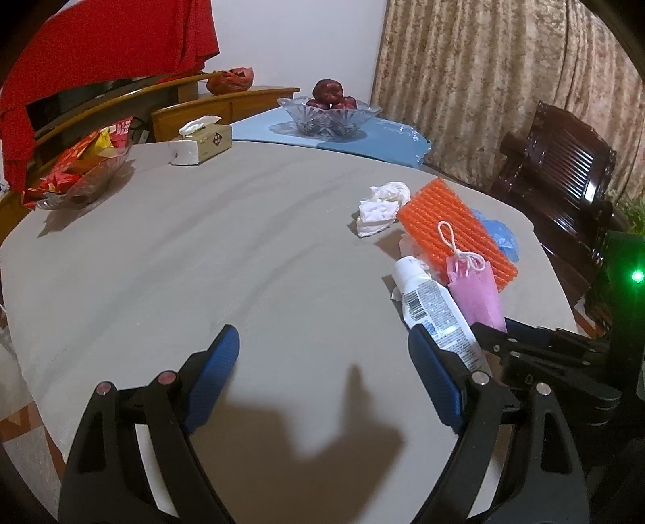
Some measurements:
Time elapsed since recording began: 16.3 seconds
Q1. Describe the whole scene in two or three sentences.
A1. A black gripper with blue pads reaches over a pale round table holding a white bottle, a pink item with a white cord, an orange textured piece, a crumpled white tissue, a tissue box and a dish of packaged snacks. Behind it, a glass bowl of dark red fruit sits on a light blue surface. A red cloth hangs at the left, and a dark wooden chair stands in front of patterned curtains at the right.

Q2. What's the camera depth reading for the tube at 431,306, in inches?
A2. The tube at 431,306 sits about 7.0 inches away.

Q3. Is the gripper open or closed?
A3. It is open.

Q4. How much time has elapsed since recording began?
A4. 16.3 seconds have elapsed since recording began.

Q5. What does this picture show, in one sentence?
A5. It shows an open black gripper with blue pads above a pale round table with assorted household items, in a room with patterned curtains and a dark wooden chair.

